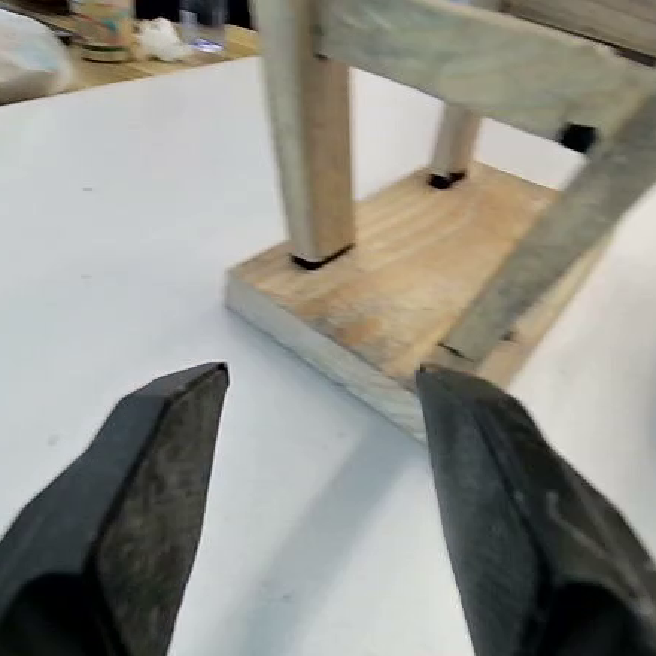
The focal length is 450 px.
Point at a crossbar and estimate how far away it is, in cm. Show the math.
Location: (476, 60)
Endpoints: (319, 14), (624, 106)
Size in pixels = √((624 − 319)² + (106 − 14)²) = 319 px
Actual size ≈ 9.2 cm
Depth = focal length × actual size ÷ size in pixels = 450 × 9.2 ÷ 319 = 13.0 cm
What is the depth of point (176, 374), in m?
0.088
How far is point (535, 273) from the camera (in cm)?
13.5
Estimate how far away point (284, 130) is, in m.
0.169
